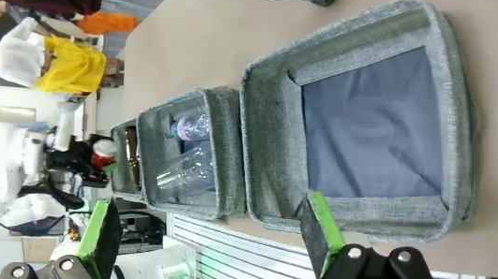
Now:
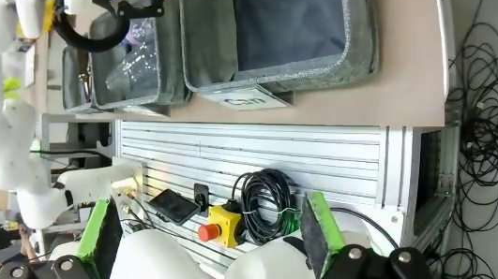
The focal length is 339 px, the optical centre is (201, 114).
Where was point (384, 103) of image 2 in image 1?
[474, 252]
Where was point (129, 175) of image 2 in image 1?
[182, 260]
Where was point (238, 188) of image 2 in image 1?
out of view
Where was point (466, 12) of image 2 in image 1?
out of view
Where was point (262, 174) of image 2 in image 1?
out of view
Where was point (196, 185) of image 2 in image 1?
out of view
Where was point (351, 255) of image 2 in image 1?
on the gripper
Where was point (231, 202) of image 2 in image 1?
out of view
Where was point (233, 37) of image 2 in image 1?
[303, 154]
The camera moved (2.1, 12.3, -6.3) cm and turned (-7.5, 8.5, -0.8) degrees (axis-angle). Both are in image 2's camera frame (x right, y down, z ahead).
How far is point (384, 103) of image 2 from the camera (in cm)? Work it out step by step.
Match in image 1: (474, 252)
Lens distortion: too large to triangulate
Estimated depth ~ 36.5 cm
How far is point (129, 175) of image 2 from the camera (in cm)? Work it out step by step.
Match in image 1: (182, 260)
Lens distortion: too large to triangulate
Estimated depth ~ 110.0 cm
